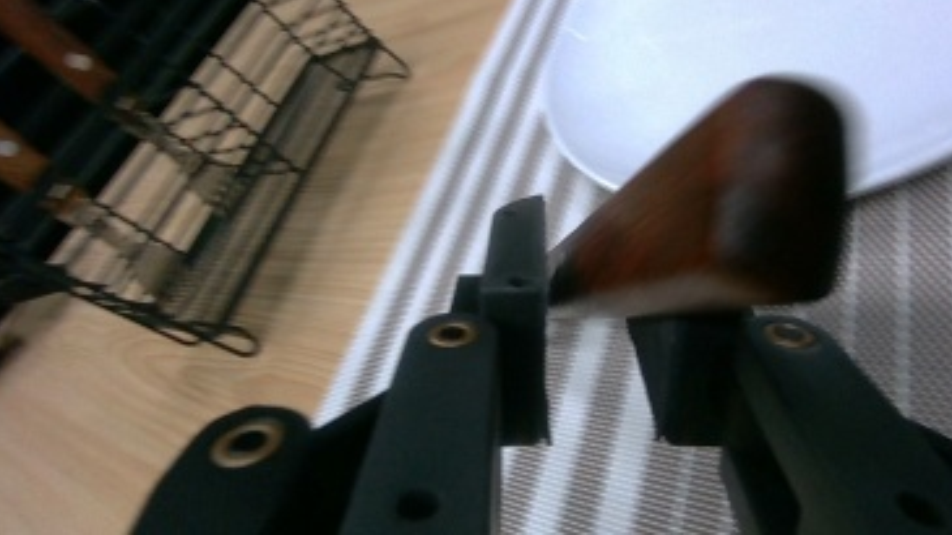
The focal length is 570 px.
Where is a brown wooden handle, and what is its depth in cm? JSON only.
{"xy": [11, 11], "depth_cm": 19.4}
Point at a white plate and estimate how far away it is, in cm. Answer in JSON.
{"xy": [914, 6], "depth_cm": 20.2}
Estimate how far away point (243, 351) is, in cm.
30.3
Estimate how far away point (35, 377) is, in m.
0.424
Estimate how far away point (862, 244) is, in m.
0.167
